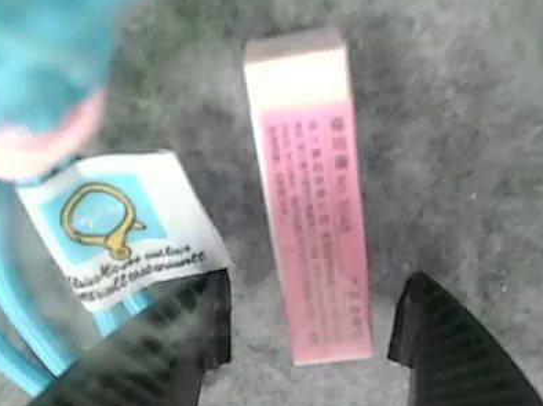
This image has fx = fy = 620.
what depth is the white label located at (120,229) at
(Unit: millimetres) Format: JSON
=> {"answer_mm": 114}
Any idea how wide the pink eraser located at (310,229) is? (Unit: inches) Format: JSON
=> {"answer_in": 0.6}
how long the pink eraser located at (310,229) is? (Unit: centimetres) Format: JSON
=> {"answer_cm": 6.3}
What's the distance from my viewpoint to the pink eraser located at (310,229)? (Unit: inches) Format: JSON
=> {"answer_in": 4.3}
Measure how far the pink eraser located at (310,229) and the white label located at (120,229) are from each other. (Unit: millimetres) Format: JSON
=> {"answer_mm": 35}
